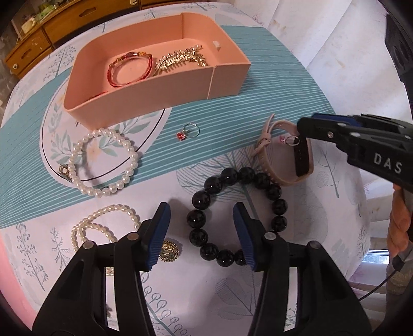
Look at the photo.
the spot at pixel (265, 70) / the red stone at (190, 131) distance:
146 mm
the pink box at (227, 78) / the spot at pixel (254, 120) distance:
54 mm
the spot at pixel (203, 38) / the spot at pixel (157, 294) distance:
312 mm
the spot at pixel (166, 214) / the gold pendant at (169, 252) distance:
39 mm
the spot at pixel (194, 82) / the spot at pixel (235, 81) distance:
43 mm
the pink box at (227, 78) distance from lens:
133 mm
